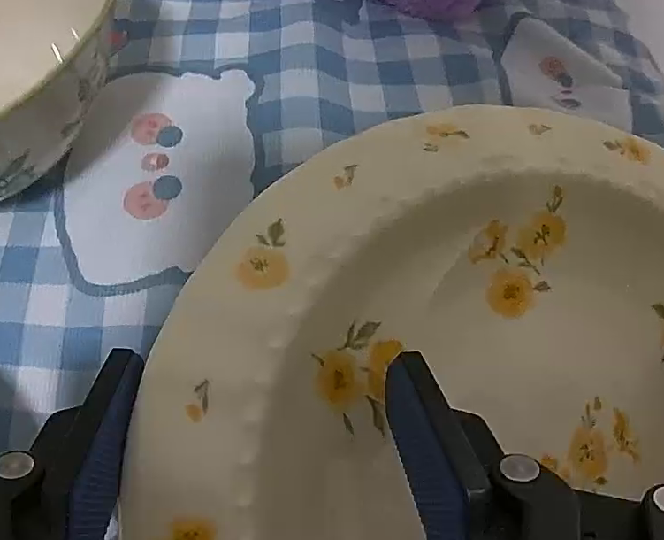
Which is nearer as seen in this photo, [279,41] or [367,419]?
[367,419]

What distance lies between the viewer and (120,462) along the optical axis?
0.307ft

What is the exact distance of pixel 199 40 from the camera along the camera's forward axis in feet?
0.708

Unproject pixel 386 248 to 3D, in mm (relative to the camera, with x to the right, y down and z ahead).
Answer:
(13, -5, 129)

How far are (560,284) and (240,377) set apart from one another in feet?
0.313

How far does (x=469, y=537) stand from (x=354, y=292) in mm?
65

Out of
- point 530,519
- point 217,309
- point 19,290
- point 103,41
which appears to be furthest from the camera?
point 19,290

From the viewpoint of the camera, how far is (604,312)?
0.146 metres

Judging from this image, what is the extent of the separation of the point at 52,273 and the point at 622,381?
7.17 inches

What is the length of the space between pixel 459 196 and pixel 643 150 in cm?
6.9

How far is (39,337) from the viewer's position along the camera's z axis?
0.156 metres

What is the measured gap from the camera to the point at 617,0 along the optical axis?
0.265 meters

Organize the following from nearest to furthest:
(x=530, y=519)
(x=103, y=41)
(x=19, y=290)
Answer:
(x=530, y=519), (x=103, y=41), (x=19, y=290)

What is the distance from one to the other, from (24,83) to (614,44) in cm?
27.8

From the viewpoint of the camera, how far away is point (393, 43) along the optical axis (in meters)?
0.223

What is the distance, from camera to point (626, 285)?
0.146m

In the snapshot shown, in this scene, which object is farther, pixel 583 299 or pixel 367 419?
pixel 583 299

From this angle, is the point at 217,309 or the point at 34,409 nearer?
the point at 217,309

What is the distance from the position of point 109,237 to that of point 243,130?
63mm

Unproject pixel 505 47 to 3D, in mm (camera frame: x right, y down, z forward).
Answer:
(83, -100, 229)

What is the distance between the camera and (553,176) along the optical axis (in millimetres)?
142

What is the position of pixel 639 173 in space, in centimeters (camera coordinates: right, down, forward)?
(9.4, -2.7, 14.4)

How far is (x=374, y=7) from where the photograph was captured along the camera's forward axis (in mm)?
233
